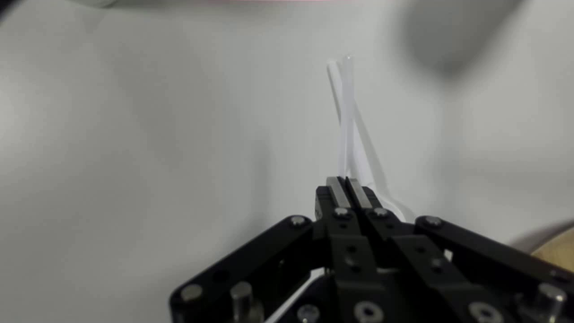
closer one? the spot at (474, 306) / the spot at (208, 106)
Between the spot at (474, 306) and the spot at (208, 106), the lens is nearest to the spot at (474, 306).
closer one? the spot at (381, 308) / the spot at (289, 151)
Between the spot at (381, 308) and the spot at (289, 151), the lens is nearest to the spot at (381, 308).
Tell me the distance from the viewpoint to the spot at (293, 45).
The distance between the camera and the spot at (293, 45) comes out to 221 mm.
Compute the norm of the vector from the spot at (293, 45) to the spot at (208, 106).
The straight-line distance between the spot at (293, 45) and the spot at (208, 106) is 77 mm.
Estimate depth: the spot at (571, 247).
Along the camera's viewing axis, the spot at (571, 247) is 243 mm out.
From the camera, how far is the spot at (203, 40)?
The distance between the camera and the spot at (203, 40) comes out to 220 mm.
